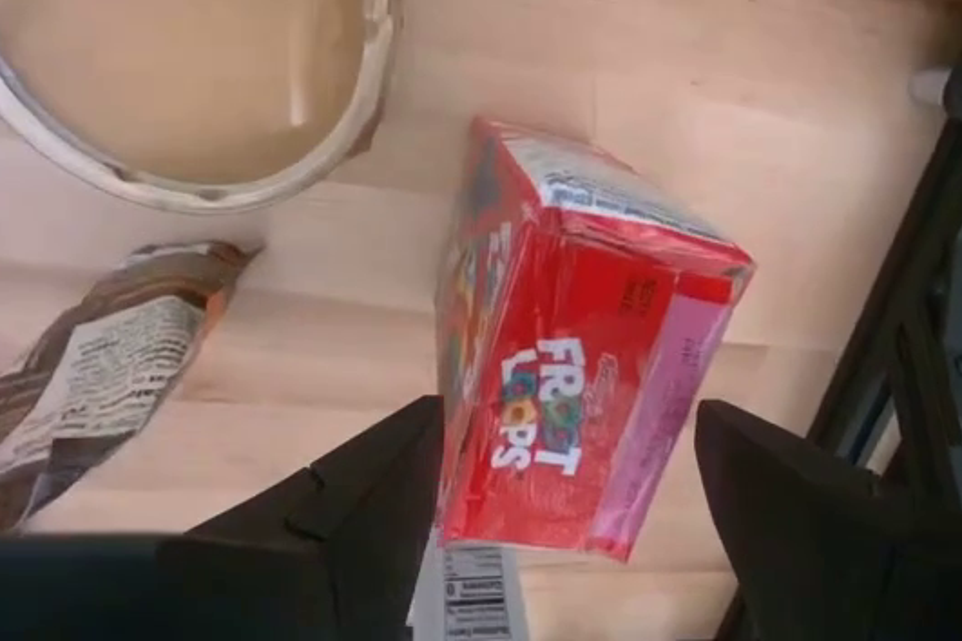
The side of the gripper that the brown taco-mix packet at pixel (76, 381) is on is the left.
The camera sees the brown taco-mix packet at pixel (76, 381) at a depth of 5.6 inches.
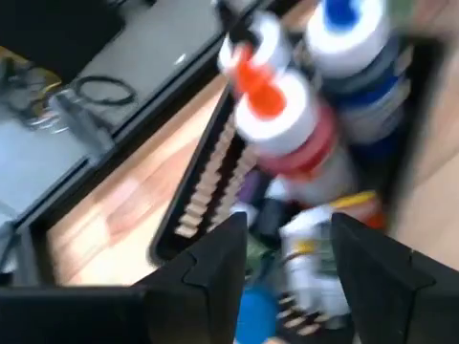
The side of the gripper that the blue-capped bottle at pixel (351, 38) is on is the right.
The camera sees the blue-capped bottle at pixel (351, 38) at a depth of 4.3 inches.
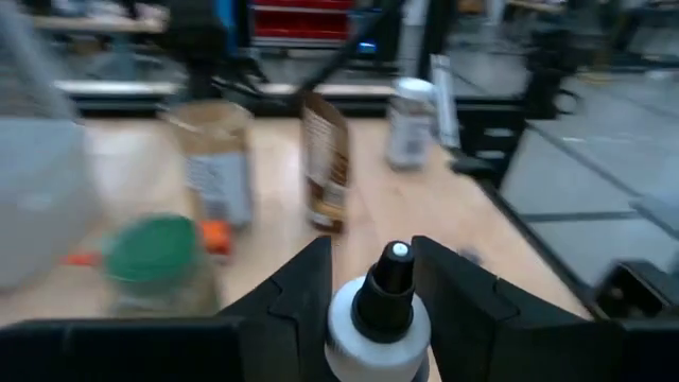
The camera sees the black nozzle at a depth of 3.0 inches.
